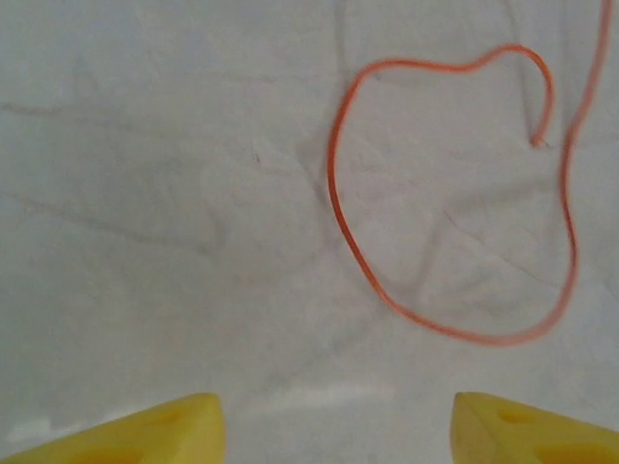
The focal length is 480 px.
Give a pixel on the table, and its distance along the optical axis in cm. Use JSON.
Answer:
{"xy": [131, 186], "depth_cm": 11.1}

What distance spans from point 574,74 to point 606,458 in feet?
0.428

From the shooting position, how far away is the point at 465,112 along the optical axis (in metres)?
0.141

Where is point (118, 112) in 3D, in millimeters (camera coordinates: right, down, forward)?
(-42, -26, 108)

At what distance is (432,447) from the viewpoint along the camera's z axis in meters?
0.153

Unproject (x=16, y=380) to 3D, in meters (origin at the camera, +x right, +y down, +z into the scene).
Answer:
(-0.064, 0.033, 0.108)

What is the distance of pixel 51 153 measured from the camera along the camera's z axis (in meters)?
0.105

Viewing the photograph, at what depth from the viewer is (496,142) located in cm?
14.6

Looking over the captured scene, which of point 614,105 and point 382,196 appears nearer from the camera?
point 382,196

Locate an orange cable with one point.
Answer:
(332, 180)

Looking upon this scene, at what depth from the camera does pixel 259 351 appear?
12.7 cm

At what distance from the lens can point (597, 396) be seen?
18.0 centimetres

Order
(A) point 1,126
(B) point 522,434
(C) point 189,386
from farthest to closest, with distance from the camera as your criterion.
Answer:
1. (C) point 189,386
2. (A) point 1,126
3. (B) point 522,434

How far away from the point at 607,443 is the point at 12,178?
0.119m

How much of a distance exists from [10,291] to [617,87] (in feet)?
0.629

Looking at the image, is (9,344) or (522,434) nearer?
(522,434)

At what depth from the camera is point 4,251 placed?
10.4 cm

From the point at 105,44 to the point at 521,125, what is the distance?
120 millimetres

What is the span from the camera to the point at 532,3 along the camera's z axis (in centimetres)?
14.4
